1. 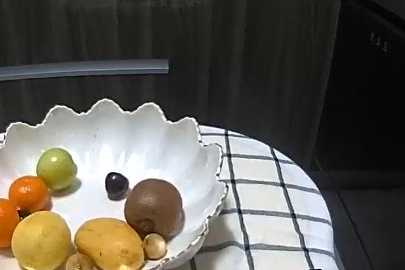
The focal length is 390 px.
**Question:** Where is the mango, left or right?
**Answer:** left

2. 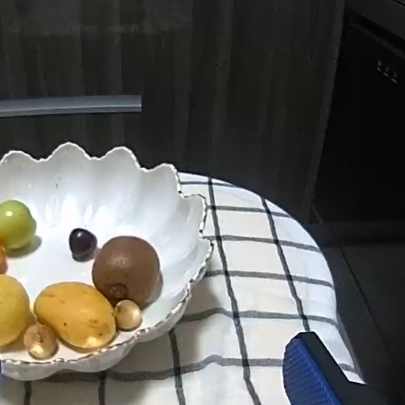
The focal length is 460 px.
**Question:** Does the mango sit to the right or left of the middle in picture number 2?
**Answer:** left

